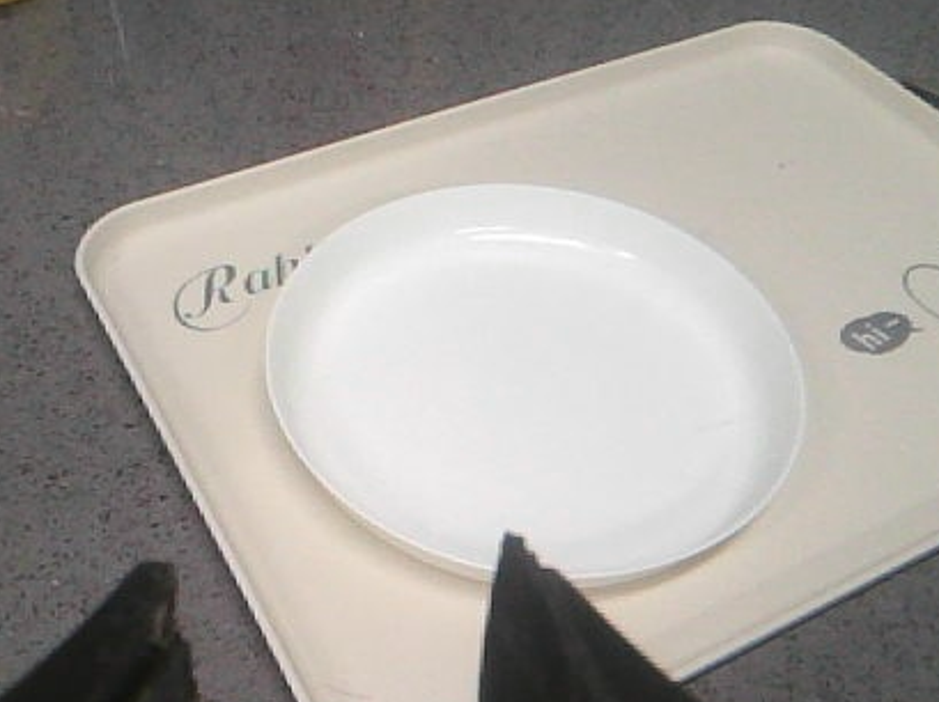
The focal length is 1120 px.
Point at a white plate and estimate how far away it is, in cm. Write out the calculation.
Location: (503, 356)
Opposite edges: (268, 360), (803, 405)
Apparent span = √((803 − 268)² + (405 − 360)²) = 537 px
True span ≈ 18.2 cm
Distance from the camera = focal length × true span / apparent span = 1120 × 18.2 / 537 = 38.0 cm
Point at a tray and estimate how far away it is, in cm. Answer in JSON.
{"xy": [917, 264], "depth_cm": 45.1}
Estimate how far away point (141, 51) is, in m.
0.548
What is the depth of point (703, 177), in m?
0.488
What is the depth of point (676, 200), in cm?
47.7
